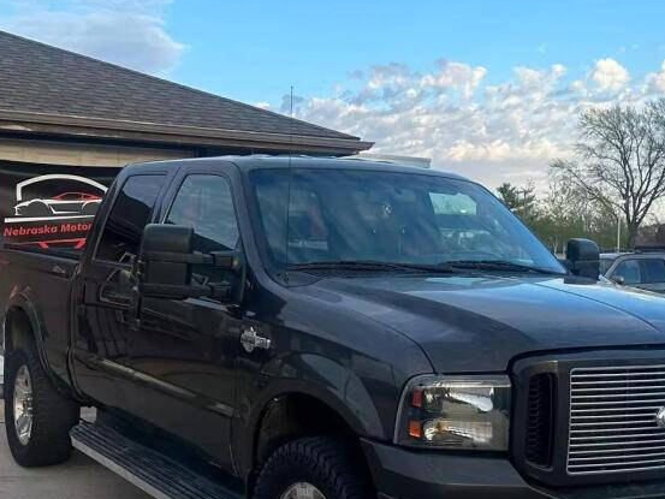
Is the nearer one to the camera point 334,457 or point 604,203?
point 334,457

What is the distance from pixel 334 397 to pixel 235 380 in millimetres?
838

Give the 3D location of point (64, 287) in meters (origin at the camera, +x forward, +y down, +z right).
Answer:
(6.52, 0.24, -1.64)

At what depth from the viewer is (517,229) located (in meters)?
5.42

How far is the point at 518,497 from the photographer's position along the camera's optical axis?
3.42 meters

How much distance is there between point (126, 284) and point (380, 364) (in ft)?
7.79

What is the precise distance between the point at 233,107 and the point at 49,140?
2.70 meters

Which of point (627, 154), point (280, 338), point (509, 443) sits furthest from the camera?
point (627, 154)

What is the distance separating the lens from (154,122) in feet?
37.4

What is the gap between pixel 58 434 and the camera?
7128mm

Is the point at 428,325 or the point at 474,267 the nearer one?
the point at 428,325

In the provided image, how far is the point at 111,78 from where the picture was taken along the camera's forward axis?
13.5 meters

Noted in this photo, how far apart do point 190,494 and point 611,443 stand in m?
2.10

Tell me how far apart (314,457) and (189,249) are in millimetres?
1099

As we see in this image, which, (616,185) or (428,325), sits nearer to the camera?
(428,325)

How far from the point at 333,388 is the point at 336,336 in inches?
7.9

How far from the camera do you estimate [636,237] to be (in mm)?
78579

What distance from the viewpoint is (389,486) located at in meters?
3.52

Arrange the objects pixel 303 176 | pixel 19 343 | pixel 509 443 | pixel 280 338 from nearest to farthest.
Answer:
1. pixel 509 443
2. pixel 280 338
3. pixel 303 176
4. pixel 19 343

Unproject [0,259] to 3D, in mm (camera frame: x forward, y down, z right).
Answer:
(8113, 74, -2518)

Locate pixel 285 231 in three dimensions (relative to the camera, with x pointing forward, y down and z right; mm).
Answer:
(4748, -80, -208)

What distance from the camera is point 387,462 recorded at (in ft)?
11.6

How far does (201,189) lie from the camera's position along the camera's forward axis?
5416mm
